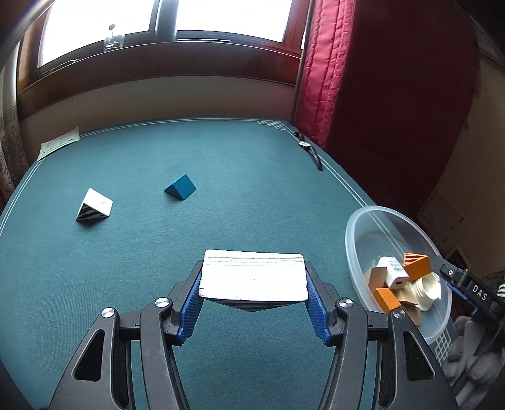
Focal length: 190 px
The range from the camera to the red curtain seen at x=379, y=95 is 37.3 centimetres.
